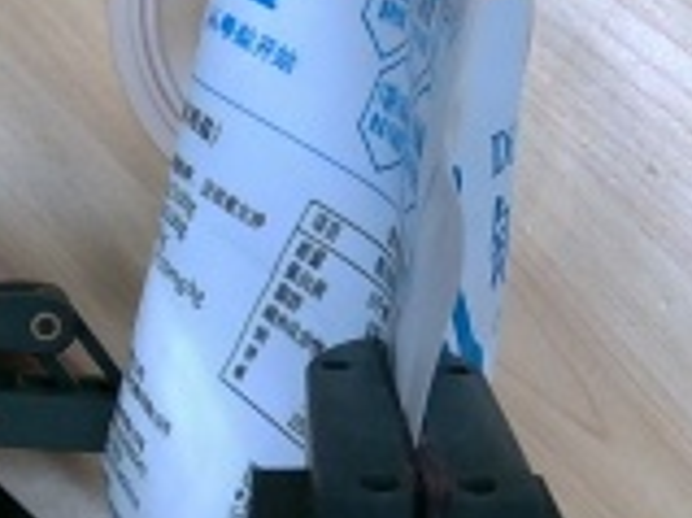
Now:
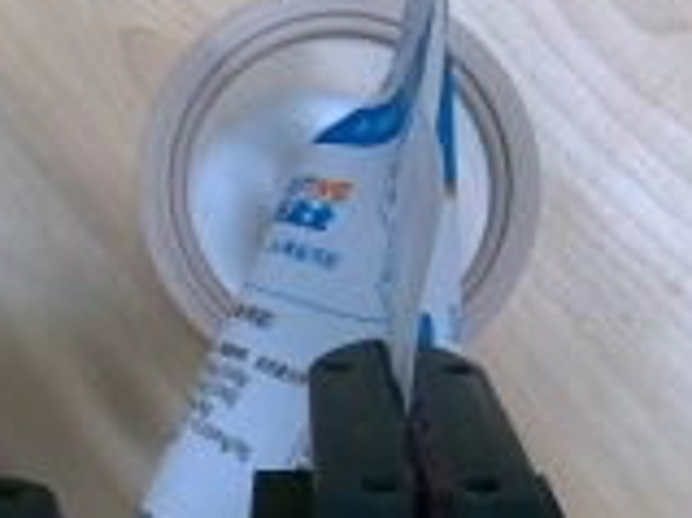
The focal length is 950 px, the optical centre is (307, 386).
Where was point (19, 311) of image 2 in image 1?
[25, 217]
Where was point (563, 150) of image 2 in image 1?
out of view
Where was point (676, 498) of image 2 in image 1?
out of view
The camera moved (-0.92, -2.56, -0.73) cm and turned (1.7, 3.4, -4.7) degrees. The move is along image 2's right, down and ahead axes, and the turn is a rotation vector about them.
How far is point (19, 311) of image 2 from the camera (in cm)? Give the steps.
Match in image 1: (25, 217)
Lens distortion: small
With the camera's turn undone = (25, 217) rotated by (-1.7, -3.4, 4.7) degrees = (-22, 218)
Parallax in y = 218 - 311 = -93 px
Pixels from centre = 218 - 386 = -168 px
Depth = (focal length × move down - pixels from centre × move ahead) / parallax = (950 × (-2.56) - (-168) × (-0.73)) / (-93) = (-2432 - 122.64) / (-93) = -2554.64 / (-93) = 27.5 cm
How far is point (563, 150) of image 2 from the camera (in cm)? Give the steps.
Match in image 1: out of view, so can't triangulate
Estimated depth ≈ 27.8 cm
